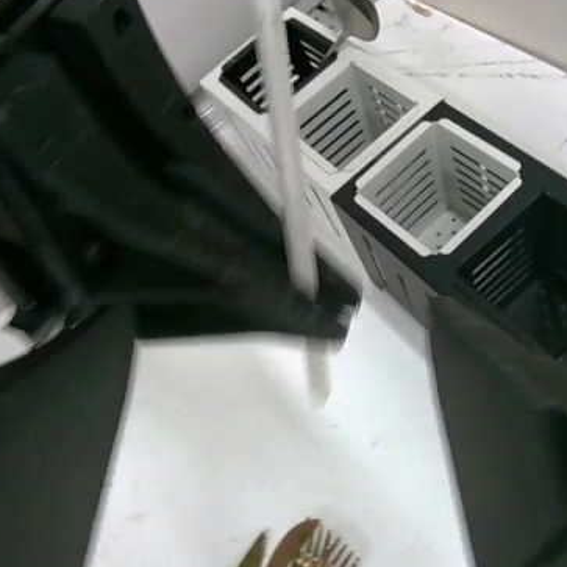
Operator: State whether the copper fork appears left or right of the gripper.
Robot: Right.
Operator: State whether the green-handled knife at (249, 561) appears left or right of the gripper.
Robot: Left.
Operator: Verify: TCP axis passes within 2.9 centimetres of the white stick.
Robot: Yep.
